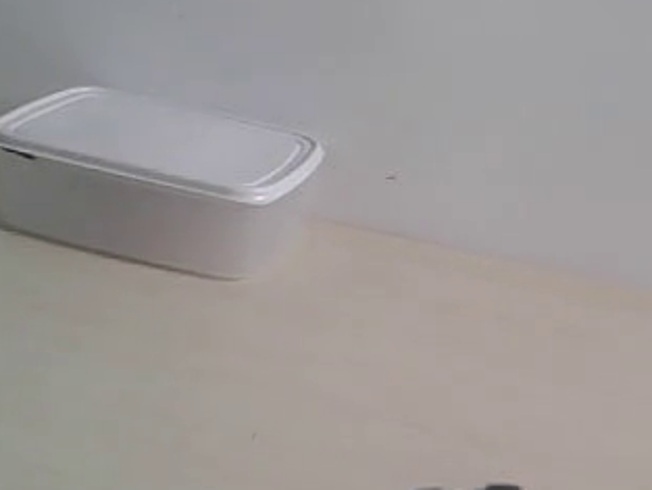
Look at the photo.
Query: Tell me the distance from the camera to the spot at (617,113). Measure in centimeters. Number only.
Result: 67.4
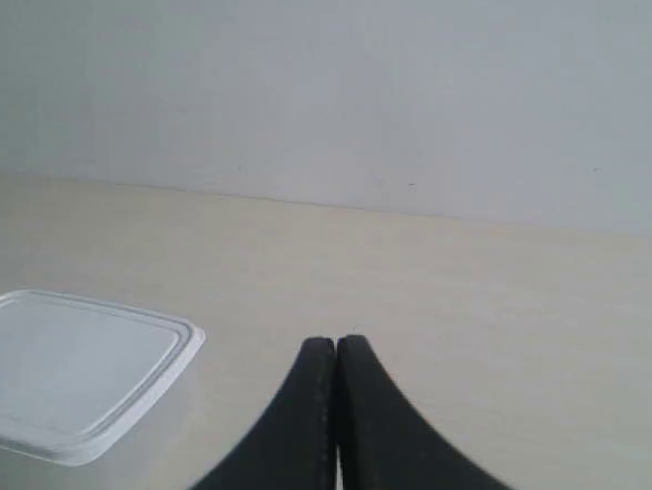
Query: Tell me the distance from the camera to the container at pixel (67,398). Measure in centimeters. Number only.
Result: 34.1
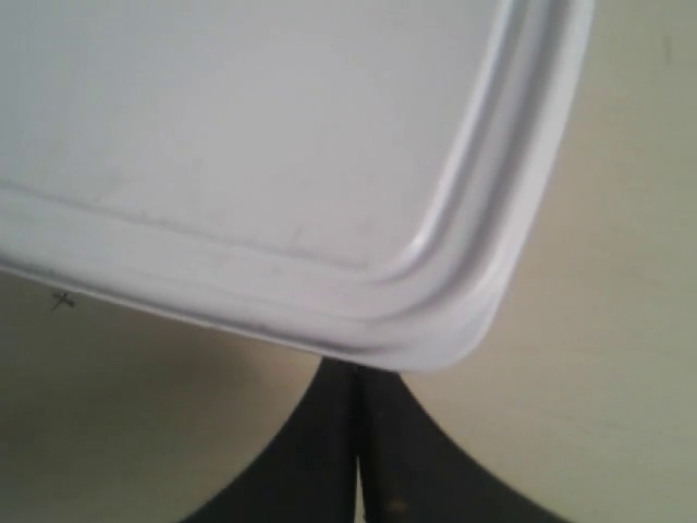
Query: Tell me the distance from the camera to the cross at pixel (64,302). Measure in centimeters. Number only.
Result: 18.1
